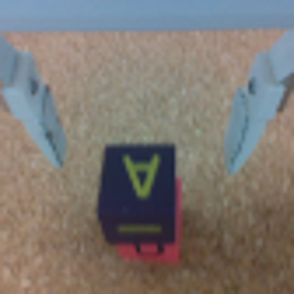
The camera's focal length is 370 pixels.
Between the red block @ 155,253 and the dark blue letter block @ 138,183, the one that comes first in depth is the dark blue letter block.
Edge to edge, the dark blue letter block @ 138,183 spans 3.2 cm.
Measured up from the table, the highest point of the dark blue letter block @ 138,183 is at 7.1 cm.
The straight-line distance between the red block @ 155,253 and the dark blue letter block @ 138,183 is 6.0 cm.
